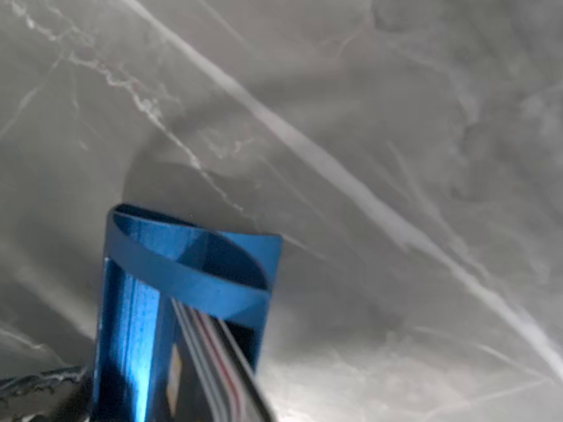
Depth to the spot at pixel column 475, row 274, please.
Approx. 11.9 cm
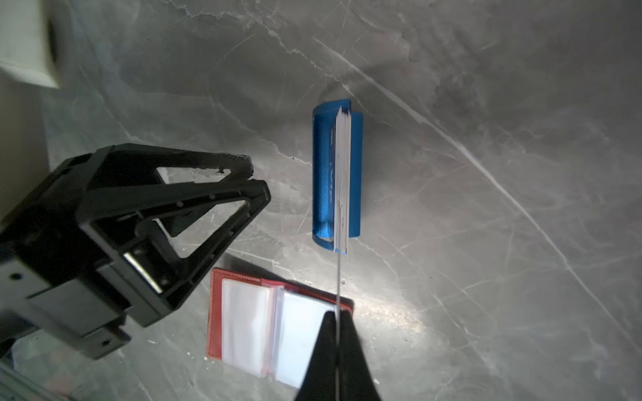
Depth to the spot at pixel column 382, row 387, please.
Approx. 22.3 cm
